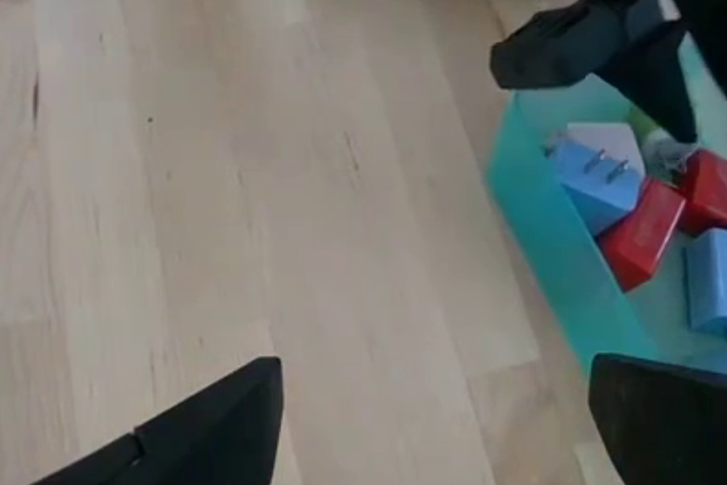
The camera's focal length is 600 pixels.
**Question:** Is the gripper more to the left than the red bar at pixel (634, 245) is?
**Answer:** Yes

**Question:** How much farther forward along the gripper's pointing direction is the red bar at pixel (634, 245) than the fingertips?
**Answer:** The red bar at pixel (634, 245) is 0.198 metres ahead.

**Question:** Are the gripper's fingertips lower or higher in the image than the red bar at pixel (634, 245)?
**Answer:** In the image, the gripper's fingertips appear lower than the red bar at pixel (634, 245).

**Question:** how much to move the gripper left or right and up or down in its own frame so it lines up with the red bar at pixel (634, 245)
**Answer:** The in-plane displacement from the gripper axis to the red bar at pixel (634, 245) amounts to 0.116 metres to the right and 0.035 metres down.

